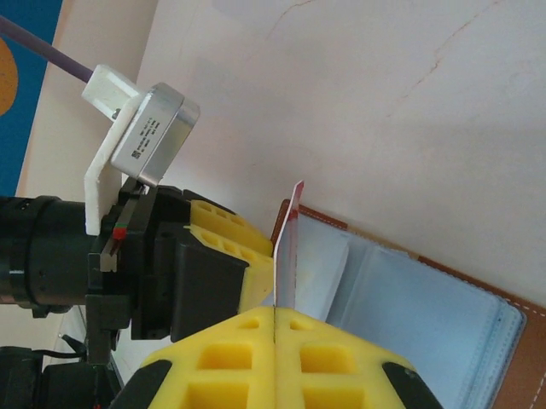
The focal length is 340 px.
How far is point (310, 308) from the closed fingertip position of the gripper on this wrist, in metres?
0.106

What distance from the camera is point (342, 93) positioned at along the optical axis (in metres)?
0.209

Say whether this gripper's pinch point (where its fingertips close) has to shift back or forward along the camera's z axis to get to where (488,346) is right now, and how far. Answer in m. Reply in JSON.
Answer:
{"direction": "forward", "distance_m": 0.030}

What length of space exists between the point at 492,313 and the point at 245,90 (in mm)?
251

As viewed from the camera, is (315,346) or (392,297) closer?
(315,346)

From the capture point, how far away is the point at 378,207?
175mm

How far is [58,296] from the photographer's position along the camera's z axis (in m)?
0.169

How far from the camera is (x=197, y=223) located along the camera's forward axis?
212 millimetres

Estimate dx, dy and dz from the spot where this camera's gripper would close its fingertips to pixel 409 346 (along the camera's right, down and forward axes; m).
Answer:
(0.060, 0.029, 0.054)

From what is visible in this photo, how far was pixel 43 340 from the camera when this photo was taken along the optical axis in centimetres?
65.6

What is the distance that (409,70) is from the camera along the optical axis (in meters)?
0.176

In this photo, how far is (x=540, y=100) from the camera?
0.424 feet

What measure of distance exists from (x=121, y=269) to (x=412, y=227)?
5.52 inches

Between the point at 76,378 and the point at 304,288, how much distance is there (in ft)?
1.168

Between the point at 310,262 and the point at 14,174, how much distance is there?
1.978 ft

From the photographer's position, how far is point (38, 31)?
0.553m

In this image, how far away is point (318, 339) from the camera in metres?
0.072

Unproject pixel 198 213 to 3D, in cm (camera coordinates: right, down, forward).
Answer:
(-4.6, 0.6, 21.1)

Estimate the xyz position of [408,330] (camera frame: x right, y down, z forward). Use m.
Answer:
(0.061, 0.057, 0.150)

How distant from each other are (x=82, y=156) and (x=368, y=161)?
0.607 m

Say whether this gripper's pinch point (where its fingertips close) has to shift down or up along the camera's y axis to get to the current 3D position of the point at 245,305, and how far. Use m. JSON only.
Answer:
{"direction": "down", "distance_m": 0.021}

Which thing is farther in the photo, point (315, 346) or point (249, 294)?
point (249, 294)

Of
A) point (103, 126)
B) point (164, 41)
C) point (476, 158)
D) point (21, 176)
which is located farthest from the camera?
point (103, 126)

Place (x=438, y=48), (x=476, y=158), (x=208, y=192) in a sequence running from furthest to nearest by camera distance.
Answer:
(x=208, y=192) → (x=438, y=48) → (x=476, y=158)

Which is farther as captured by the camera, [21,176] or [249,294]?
[21,176]

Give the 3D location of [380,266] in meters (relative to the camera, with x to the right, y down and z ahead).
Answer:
(0.054, 0.031, 0.167)

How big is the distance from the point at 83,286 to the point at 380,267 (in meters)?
0.149
